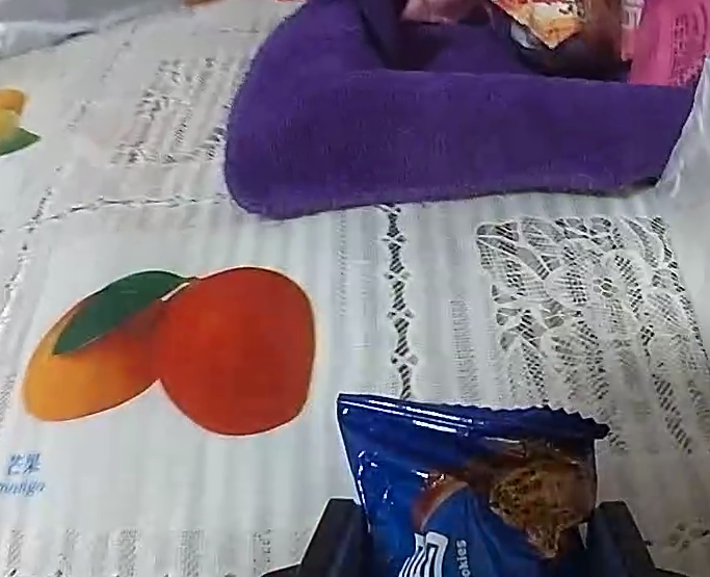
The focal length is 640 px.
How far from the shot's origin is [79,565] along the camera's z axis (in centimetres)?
12.3

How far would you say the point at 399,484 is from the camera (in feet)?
0.342

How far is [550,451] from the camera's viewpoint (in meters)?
0.103

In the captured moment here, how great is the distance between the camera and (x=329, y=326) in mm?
160

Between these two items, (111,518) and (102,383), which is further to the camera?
(102,383)

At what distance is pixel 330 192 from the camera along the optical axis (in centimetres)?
18.4

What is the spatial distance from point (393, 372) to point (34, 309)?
111 mm

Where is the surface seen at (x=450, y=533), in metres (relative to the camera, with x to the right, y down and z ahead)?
(0.015, 0.041, 0.100)

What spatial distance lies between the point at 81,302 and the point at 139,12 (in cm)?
21.1

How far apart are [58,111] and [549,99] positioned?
0.206 m

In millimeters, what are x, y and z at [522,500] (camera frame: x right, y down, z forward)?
(28, 36, 101)

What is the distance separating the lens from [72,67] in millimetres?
282

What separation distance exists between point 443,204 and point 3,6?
0.922 feet

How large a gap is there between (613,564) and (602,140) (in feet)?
0.405

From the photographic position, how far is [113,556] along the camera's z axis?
0.407 ft

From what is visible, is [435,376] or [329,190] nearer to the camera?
[435,376]

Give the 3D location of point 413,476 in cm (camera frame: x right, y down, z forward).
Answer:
(0.9, 3.2, 10.4)

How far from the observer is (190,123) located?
231 mm

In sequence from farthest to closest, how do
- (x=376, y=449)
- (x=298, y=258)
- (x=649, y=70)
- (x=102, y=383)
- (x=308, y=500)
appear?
(x=649, y=70) > (x=298, y=258) > (x=102, y=383) > (x=308, y=500) > (x=376, y=449)

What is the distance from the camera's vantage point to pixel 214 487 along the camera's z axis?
0.438 feet

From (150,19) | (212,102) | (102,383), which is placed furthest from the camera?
(150,19)

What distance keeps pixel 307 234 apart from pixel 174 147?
74 mm

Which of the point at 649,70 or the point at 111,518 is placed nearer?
the point at 111,518
